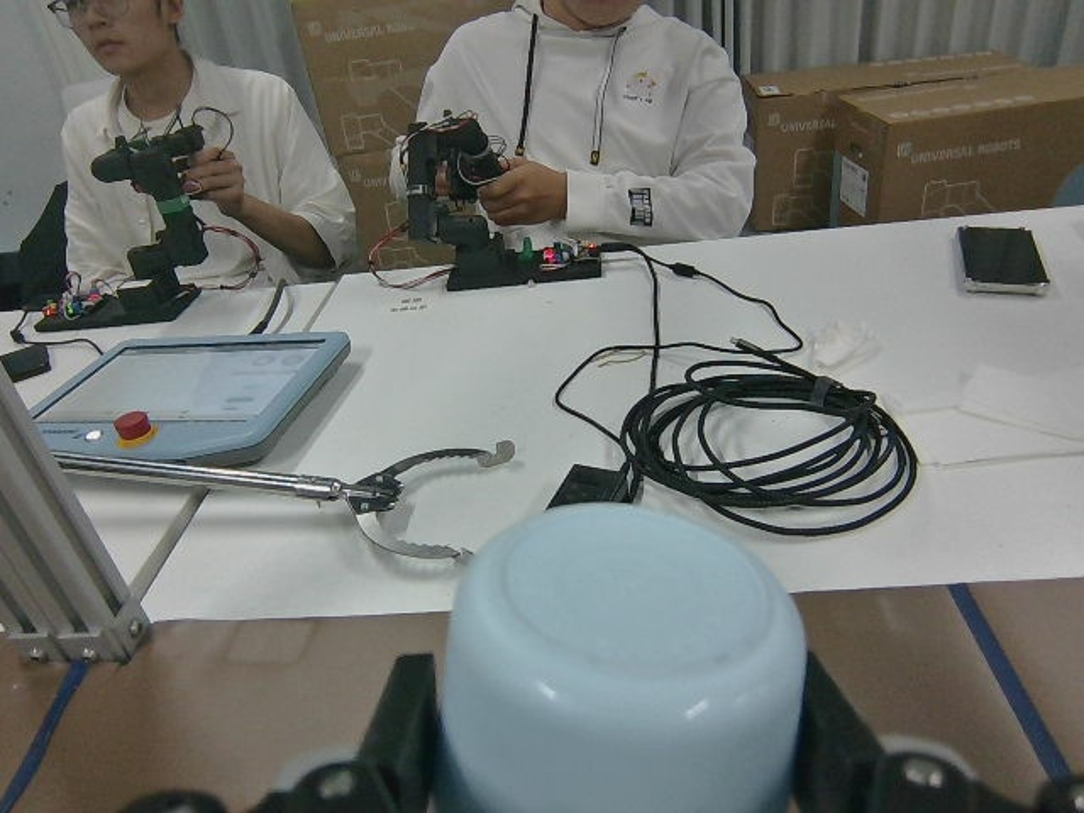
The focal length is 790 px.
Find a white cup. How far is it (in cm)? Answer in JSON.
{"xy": [627, 661], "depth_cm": 11.1}
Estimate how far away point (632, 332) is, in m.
0.85
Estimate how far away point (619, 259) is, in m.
1.02
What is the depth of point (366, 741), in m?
0.12
